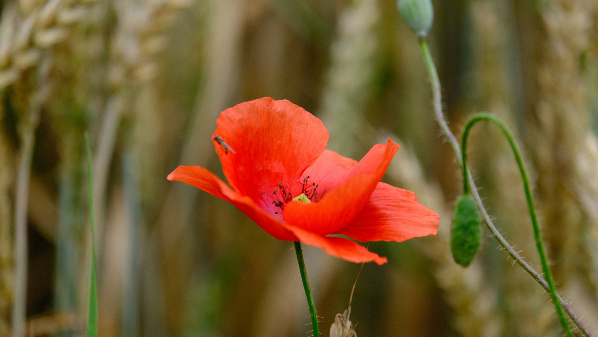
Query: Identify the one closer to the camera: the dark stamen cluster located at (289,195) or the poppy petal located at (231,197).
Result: the poppy petal
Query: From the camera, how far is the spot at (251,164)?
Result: 17 cm
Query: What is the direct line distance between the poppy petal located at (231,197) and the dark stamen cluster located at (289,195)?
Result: 5 cm
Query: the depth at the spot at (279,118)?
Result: 17 cm
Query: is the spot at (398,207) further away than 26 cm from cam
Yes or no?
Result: no
